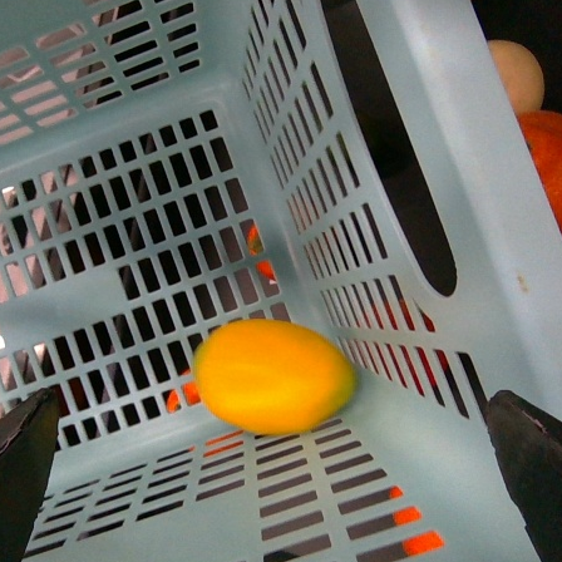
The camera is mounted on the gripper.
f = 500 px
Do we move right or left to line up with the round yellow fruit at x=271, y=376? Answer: right
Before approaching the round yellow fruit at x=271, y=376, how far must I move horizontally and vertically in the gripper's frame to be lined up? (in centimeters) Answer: 1.4 centimeters to the right; 9.9 centimeters down
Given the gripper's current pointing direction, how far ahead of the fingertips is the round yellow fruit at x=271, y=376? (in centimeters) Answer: about 13.1 centimeters
